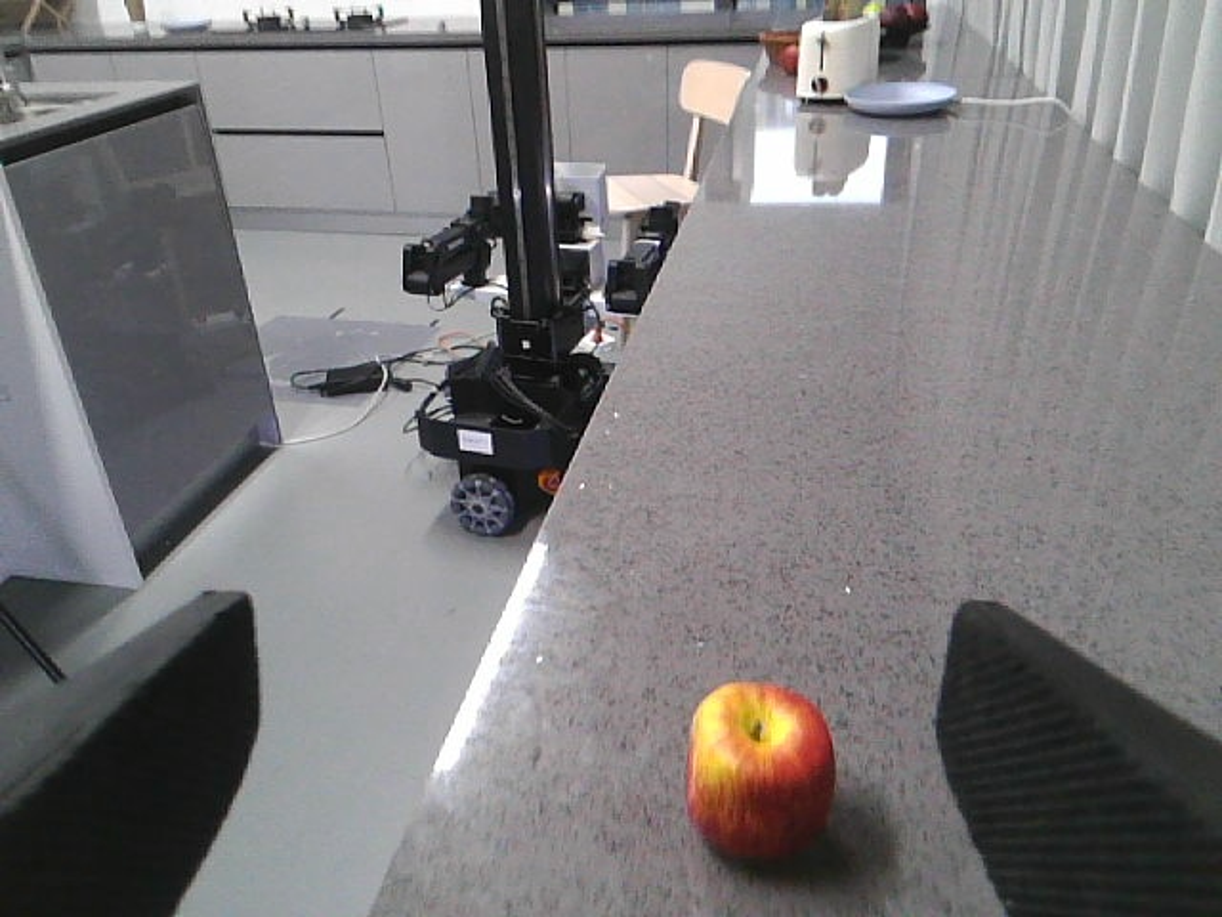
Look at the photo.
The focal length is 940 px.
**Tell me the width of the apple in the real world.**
0.2 ft.

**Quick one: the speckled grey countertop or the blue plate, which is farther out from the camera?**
The blue plate.

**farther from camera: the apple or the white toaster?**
The white toaster.

